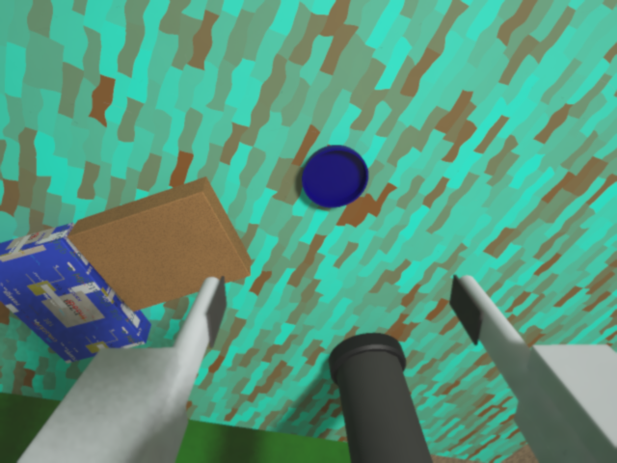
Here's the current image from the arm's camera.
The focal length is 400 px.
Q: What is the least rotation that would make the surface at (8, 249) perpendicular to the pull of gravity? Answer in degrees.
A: 90
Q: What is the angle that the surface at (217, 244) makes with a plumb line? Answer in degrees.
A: 90
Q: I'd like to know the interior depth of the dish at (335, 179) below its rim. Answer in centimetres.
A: 0.7
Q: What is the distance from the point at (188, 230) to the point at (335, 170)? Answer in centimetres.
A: 12.6
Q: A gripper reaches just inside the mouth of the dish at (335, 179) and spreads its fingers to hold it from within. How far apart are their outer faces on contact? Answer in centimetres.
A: 5.0
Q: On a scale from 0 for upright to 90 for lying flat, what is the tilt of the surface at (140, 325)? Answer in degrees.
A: 0
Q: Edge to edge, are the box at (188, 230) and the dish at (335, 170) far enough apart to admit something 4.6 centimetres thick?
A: yes
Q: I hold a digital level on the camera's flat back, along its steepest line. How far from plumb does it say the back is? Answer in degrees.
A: 53
